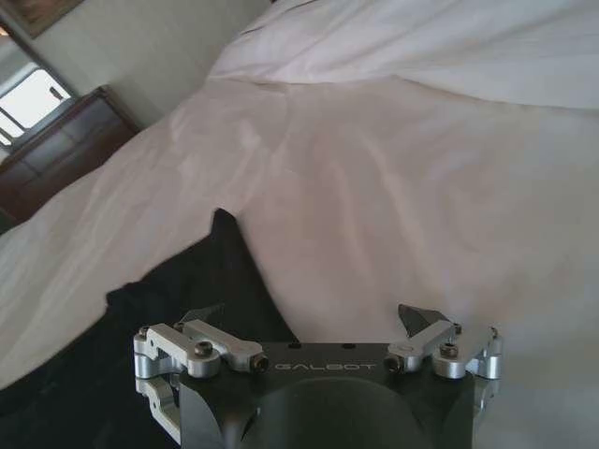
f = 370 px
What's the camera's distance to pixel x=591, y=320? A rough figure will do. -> Close to 15 centimeters.
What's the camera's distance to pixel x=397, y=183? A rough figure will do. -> Close to 28 centimeters.
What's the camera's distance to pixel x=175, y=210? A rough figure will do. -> Close to 52 centimeters.
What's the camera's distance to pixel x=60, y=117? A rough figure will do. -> Close to 256 centimeters.
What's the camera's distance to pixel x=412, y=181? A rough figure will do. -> Close to 27 centimeters.
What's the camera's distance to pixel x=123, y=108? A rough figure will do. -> Close to 280 centimeters.
